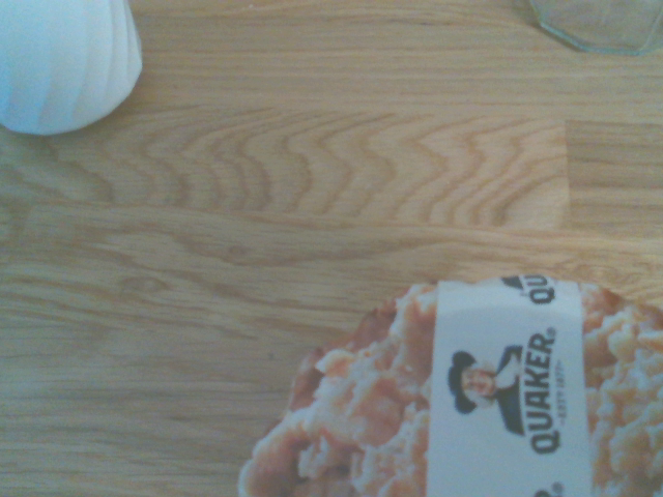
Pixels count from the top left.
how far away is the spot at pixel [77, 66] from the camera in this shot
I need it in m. 0.201
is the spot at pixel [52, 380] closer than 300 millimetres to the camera Yes.
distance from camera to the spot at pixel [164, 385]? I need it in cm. 18.7
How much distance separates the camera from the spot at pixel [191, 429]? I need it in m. 0.180
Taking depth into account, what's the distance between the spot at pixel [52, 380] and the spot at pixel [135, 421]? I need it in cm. 3.0
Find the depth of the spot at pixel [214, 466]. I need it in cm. 17.6
